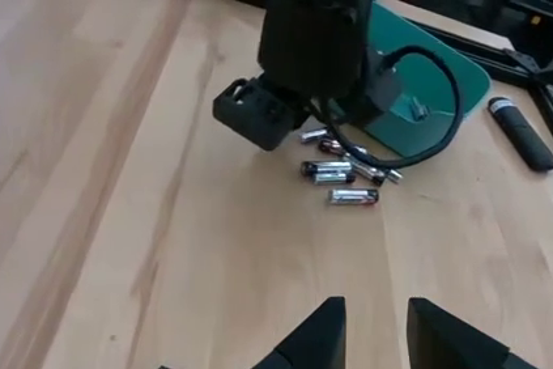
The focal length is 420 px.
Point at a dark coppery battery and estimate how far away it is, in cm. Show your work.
Pixel: (354, 196)
Edges: (328, 196), (378, 196)
Apparent size = 378 − 328 = 50 px
Actual size ≈ 5.0 cm
Depth = focal length × actual size ÷ apparent size = 420 × 5.0 ÷ 50 = 42.0 cm
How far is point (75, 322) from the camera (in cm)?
26.7
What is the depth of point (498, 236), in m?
0.451
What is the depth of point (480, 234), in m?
0.442
